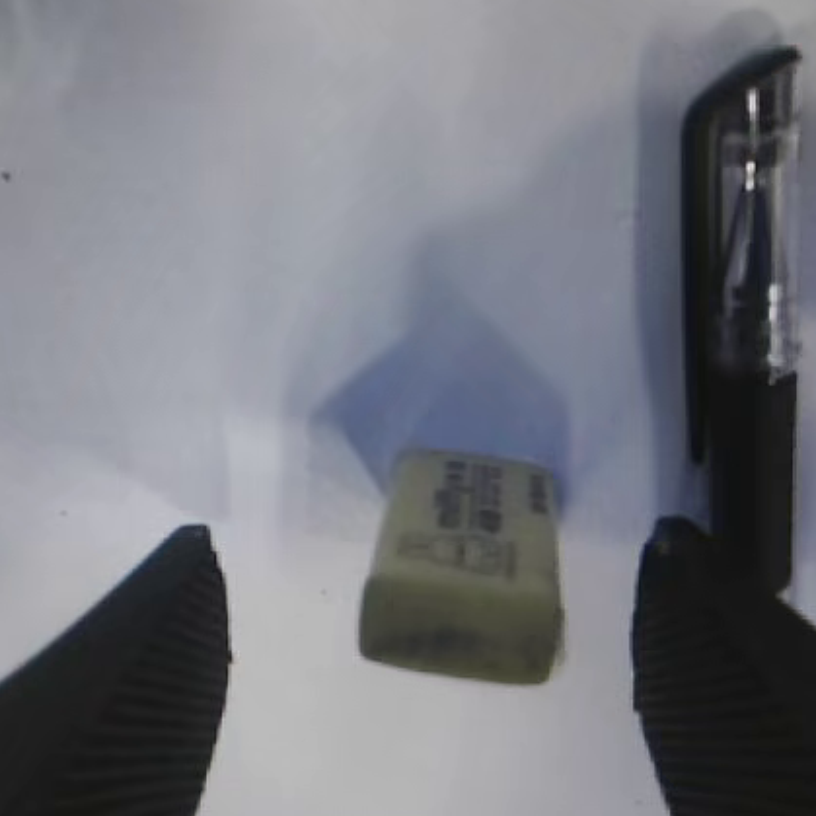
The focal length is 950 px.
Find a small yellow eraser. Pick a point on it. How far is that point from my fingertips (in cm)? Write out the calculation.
Where the fingertips would meet: at (423, 548), depth: about 12.1 cm
Small yellow eraser: at (460, 594), depth: about 10.4 cm
Forward = object depth - fingertip depth = 10.4 - 12.1 = -1.7 cm
Right of the fingertips: about 0.4 cm
Down from the fingertips: about 0.1 cm
Total distance = sqrt(forward^2 + right^2 + down^2) = sqrt((-1.7)^2 + 0.4^2 + 0.1^2) = 1.7 cm
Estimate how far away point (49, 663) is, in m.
0.085
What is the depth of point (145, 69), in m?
0.119
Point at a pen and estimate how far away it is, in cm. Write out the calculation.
Position in the image: (742, 347)
Edges: (685, 318), (796, 319)
Size in the image = sqrt((796 - 685)^2 + (319 - 318)^2) = 111 px
Real size: about 1.3 cm
Depth = focal length * real size / size in the image = 950 * 1.3 / 111 = 11.1 cm
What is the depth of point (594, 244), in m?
0.121
